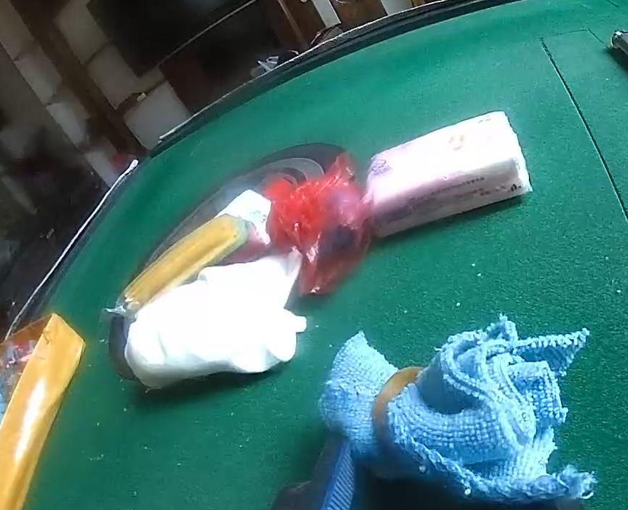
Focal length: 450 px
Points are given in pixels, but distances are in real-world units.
Prompt: What's the as-the-crow-flies distance from the point at (466, 176) to the point at (559, 157)? No need to be exact. Reply in plain English.
Response: The vector from the point at (466, 176) to the point at (559, 157) has a length of 6 cm.

Prompt: What's the as-the-crow-flies distance from the point at (113, 28) to the point at (485, 492)? No need to be exact. Reply in plain English.
Response: The vector from the point at (113, 28) to the point at (485, 492) has a length of 311 cm.

Prompt: What's the as-the-crow-flies distance from the point at (302, 321) to the point at (591, 281)? No need to be exact. Reply in plain English.
Response: The vector from the point at (302, 321) to the point at (591, 281) has a length of 13 cm.

Prompt: Checking: how far is the point at (485, 492) from my camera right now? No need to be exact. Reply in plain English.
Response: In this image, the depth of the point at (485, 492) is roughly 8 cm.

